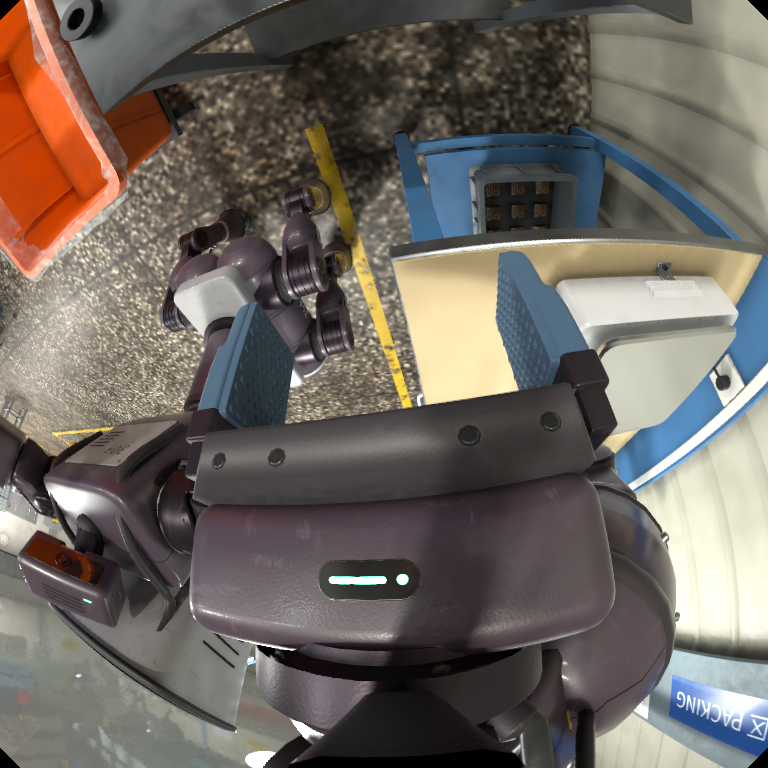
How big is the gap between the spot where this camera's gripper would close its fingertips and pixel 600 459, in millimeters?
273

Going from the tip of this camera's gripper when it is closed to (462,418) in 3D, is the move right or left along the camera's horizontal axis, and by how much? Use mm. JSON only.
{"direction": "right", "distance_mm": 17}

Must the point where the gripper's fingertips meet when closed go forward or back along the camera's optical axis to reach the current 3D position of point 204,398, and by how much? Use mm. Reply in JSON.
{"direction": "back", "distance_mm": 33}

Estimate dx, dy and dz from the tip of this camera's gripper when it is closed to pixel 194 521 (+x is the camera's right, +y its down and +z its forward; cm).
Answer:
(-20.3, 17.8, 15.1)

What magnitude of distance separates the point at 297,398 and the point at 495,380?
1.76 m

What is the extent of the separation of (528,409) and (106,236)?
1723 millimetres

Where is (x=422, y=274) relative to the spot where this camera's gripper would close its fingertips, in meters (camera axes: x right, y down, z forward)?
(0.046, -0.098, 0.232)

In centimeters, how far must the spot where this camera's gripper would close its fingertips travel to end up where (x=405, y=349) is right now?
158.9

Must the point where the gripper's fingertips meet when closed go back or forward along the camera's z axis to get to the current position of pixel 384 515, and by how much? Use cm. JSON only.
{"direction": "back", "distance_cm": 7.0}

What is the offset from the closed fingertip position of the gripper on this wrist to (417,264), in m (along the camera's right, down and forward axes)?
(0.039, -0.106, 0.220)

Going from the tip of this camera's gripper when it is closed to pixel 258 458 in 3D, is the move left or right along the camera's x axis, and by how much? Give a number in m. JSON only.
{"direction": "left", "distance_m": 0.029}

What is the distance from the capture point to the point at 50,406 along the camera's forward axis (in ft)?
7.58

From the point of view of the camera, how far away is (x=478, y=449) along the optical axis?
0.06 metres

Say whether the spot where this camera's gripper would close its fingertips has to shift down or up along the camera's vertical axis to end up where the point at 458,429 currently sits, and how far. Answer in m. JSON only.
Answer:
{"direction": "down", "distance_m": 0.040}

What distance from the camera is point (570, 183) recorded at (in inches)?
25.31

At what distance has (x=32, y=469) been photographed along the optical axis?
11.81 inches

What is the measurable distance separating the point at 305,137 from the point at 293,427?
1108 mm

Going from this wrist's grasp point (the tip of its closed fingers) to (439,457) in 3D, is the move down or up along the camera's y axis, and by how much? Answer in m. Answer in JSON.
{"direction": "down", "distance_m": 0.046}

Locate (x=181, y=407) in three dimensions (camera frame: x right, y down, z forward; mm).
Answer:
(-1648, 191, 2232)

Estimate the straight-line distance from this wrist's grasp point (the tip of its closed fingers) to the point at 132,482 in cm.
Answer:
34.3
